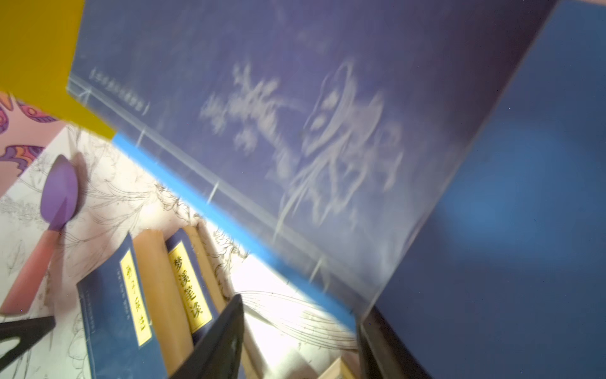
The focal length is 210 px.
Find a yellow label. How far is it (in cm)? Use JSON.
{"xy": [131, 283], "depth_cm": 23.9}
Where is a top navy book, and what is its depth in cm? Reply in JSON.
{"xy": [314, 109], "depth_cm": 7.8}
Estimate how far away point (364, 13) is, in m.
0.07
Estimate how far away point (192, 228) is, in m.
0.27
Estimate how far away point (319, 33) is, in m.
0.08
